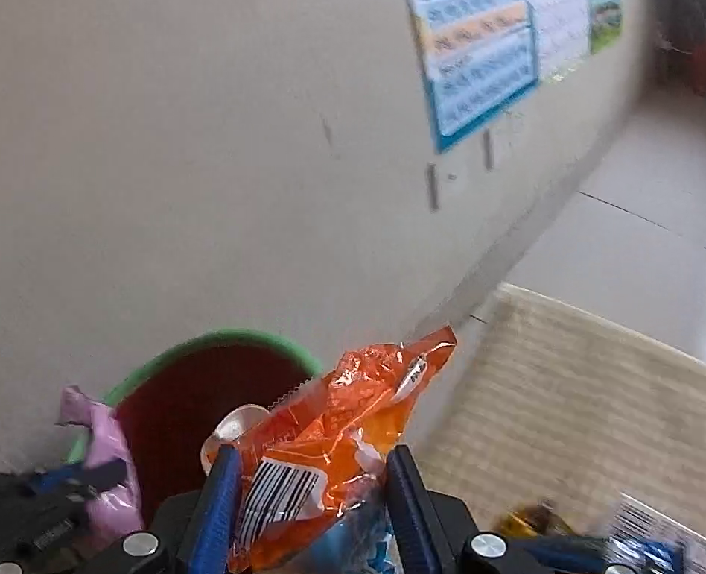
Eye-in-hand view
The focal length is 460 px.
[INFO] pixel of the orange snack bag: [334, 441]
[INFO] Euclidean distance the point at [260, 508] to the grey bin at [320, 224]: not found
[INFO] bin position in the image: [229, 344]
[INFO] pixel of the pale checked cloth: [646, 396]
